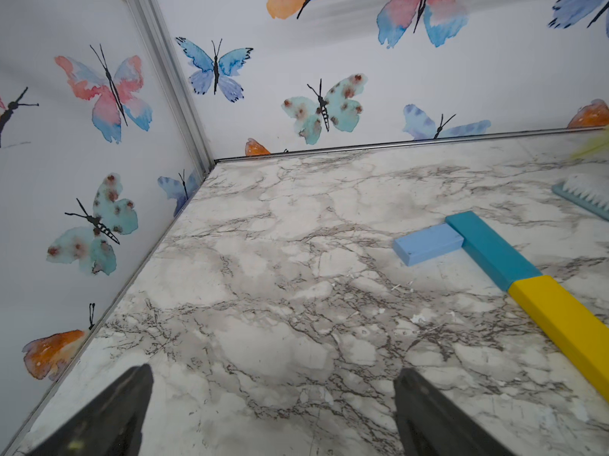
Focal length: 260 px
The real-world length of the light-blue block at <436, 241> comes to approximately 0.065 m.
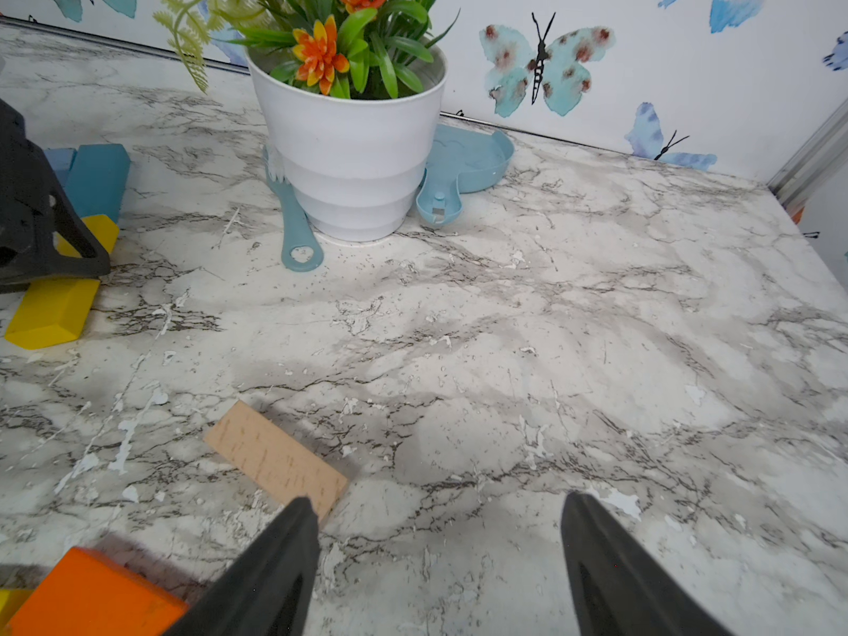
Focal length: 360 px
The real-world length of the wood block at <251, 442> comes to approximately 0.074 m.
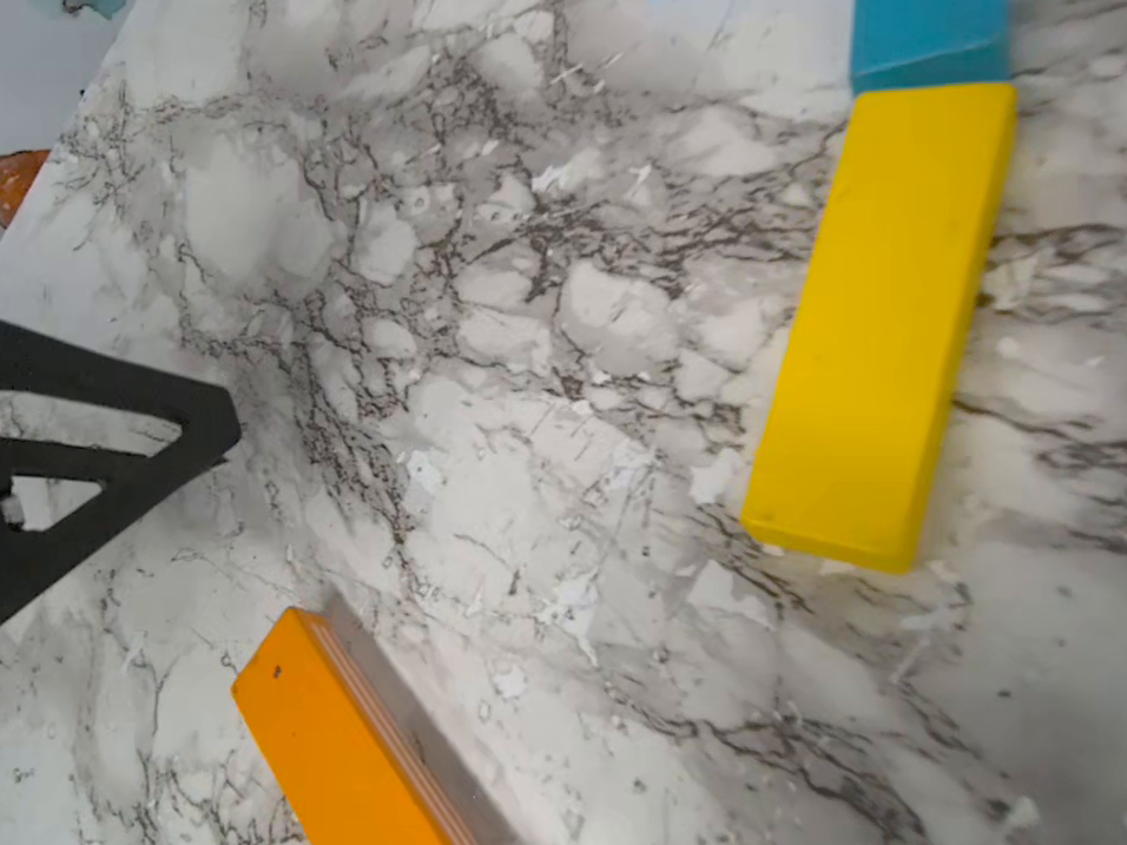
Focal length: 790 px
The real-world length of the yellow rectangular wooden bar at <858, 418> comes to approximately 0.090 m.
